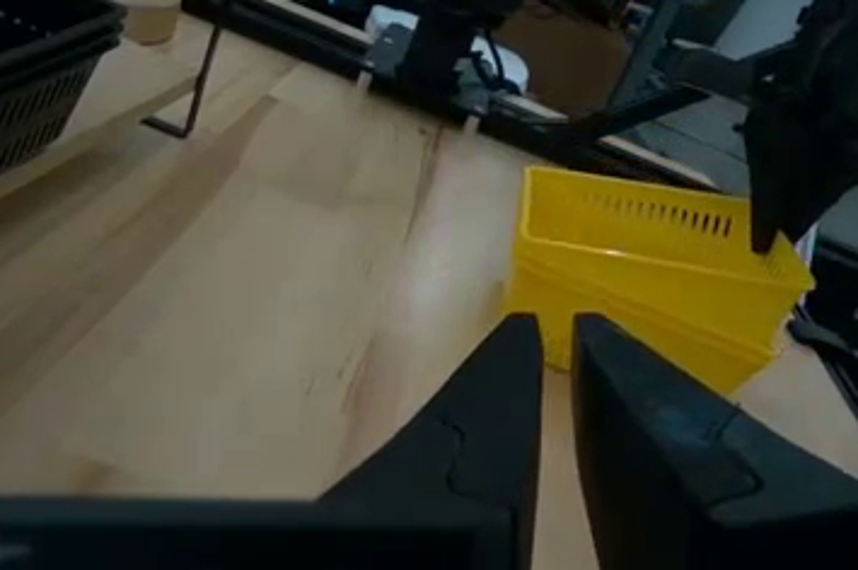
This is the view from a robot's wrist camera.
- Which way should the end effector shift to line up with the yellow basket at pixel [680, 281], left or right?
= right
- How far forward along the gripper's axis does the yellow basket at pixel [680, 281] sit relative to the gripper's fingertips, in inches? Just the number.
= 11.0
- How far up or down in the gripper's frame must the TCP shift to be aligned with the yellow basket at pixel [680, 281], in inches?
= down: 4.5
